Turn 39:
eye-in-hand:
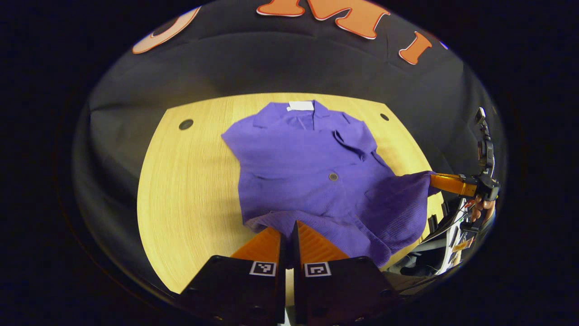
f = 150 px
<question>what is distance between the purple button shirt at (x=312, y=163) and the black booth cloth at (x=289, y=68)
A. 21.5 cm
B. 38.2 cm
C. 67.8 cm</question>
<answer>B</answer>
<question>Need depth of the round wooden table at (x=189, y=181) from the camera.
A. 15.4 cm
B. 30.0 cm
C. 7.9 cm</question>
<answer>B</answer>
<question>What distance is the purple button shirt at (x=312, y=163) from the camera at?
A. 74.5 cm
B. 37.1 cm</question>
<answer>B</answer>
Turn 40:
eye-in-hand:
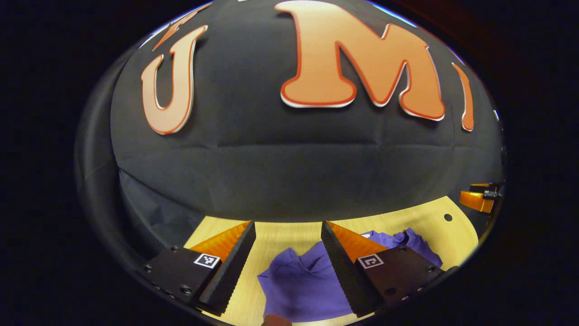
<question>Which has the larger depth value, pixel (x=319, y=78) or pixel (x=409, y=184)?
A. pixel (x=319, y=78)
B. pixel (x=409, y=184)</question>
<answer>B</answer>
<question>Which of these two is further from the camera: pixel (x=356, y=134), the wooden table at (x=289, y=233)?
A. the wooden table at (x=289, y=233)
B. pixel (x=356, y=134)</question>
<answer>A</answer>
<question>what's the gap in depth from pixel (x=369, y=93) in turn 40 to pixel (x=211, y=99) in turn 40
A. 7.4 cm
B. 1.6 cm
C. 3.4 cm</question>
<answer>C</answer>
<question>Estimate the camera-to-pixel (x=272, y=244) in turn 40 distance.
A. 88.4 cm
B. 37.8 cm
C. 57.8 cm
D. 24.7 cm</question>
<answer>B</answer>
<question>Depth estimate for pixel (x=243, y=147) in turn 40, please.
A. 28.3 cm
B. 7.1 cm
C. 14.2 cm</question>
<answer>A</answer>
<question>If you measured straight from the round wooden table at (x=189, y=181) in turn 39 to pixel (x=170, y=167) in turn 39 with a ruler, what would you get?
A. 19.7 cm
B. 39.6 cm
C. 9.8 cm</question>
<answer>C</answer>
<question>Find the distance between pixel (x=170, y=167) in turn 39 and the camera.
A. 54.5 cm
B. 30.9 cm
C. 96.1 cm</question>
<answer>B</answer>
